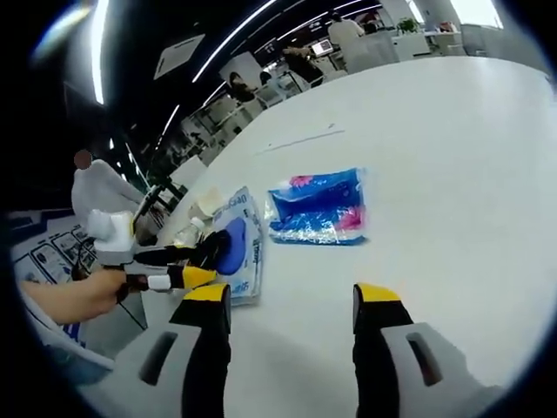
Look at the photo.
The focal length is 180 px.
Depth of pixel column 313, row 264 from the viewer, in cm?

18.6 cm

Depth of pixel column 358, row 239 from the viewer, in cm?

17.5 cm

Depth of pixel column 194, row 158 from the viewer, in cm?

215.2 cm

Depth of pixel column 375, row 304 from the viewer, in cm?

7.2 cm

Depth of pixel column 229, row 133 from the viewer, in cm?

462.2 cm

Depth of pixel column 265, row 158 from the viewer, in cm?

47.1 cm

